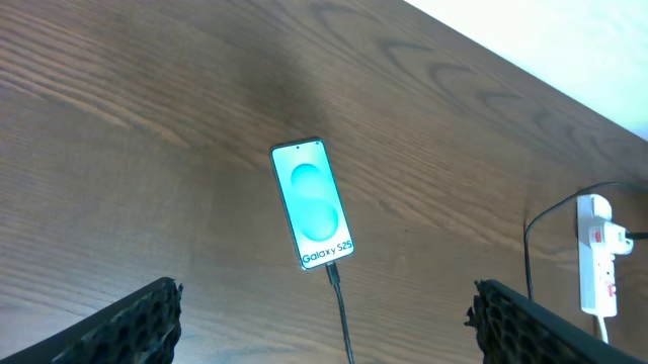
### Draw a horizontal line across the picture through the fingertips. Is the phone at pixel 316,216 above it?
Yes.

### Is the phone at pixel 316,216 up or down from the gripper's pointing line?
It's down in the gripper's frame.

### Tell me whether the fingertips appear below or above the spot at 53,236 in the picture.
In the picture, the fingertips are below the spot at 53,236.

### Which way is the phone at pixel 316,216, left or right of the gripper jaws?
Easy: left.

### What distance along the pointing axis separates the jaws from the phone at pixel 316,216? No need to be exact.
Around 26 centimetres forward.

